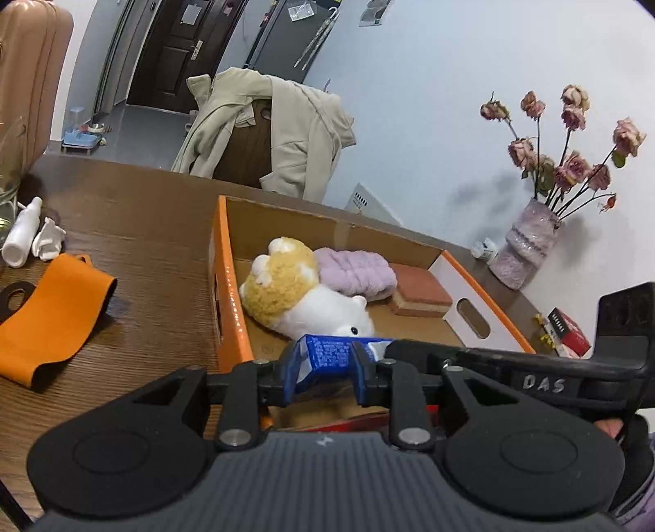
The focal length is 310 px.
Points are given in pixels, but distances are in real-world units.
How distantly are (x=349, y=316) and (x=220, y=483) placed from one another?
210 mm

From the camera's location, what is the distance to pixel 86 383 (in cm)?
14.4

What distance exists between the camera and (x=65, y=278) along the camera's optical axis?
167 mm

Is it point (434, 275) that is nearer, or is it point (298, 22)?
point (434, 275)

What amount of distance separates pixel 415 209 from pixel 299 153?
0.535 metres

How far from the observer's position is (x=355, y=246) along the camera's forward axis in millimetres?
374

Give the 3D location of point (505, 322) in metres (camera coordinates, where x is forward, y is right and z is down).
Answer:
(0.335, 0.226, 0.063)

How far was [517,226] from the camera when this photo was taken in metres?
0.694

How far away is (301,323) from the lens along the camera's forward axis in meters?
0.234

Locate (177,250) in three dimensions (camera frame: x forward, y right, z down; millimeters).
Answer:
(292, -154, -23)

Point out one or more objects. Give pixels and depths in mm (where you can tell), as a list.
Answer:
- cardboard box (223, 262): 195 mm
- dark wood-grain table (143, 229): 292 mm
- blue packet (328, 352): 153 mm
- orange strap (45, 319)

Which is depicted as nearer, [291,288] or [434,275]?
[291,288]

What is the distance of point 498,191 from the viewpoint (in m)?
0.873

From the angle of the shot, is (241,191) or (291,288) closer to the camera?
(291,288)

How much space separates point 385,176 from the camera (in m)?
1.395

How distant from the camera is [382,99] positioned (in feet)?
4.796

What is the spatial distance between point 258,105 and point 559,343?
3.565 feet

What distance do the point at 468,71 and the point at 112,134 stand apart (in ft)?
10.032
